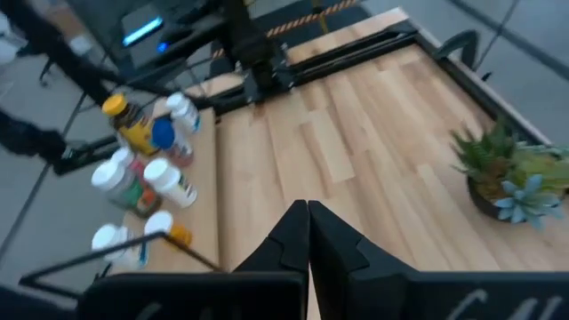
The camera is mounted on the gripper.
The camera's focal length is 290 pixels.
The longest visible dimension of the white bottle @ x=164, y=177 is 4.1in.
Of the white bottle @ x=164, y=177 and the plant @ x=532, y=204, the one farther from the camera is the white bottle.
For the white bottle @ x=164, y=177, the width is 1.8in.
